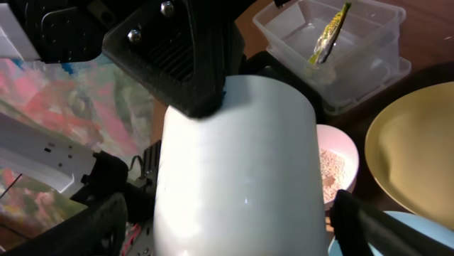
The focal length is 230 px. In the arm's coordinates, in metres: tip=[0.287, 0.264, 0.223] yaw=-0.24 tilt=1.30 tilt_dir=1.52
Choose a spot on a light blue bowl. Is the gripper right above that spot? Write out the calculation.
Light blue bowl: at (433, 230)
Going straight down, the gripper lands at: (224, 211)
Offset right in the picture ~ 0.088 m
Offset up in the picture ~ 0.038 m, after correcting for the viewing angle (in raw pixels, the point is below the landing spot)
Picture right, in the arm's axes = (cos(yaw), sin(yaw)) = (cos(-0.24), sin(-0.24)) = (0.971, -0.238)
Picture up, in the arm's axes = (-sin(yaw), cos(yaw)) = (0.238, 0.971)
Move = offset right * picture right + offset up * picture up = 0.088 * (0.971, -0.238) + 0.038 * (0.238, 0.971) = (0.094, 0.016) m
Goal = tip + move = (0.287, 0.264) + (0.094, 0.016) = (0.381, 0.280) m
Length of the move = sqrt(0.094**2 + 0.016**2) = 0.095 m
Lined up (within 0.02 m)? 0.095 >= 0.02, so no
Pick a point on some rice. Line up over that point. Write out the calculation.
Rice: at (331, 160)
Going straight down, the gripper lands at: (224, 211)
Offset right in the picture ~ 0.033 m
Offset up in the picture ~ 0.155 m
Picture right, in the arm's axes = (cos(yaw), sin(yaw)) = (cos(-0.24), sin(-0.24)) = (0.971, -0.238)
Picture up, in the arm's axes = (-sin(yaw), cos(yaw)) = (0.238, 0.971)
Move = offset right * picture right + offset up * picture up = 0.033 * (0.971, -0.238) + 0.155 * (0.238, 0.971) = (0.069, 0.143) m
Goal = tip + move = (0.287, 0.264) + (0.069, 0.143) = (0.356, 0.407) m
Length of the move = sqrt(0.069**2 + 0.143**2) = 0.159 m
Lined up to begin with (within 0.02 m)? 0.159 >= 0.02, so no
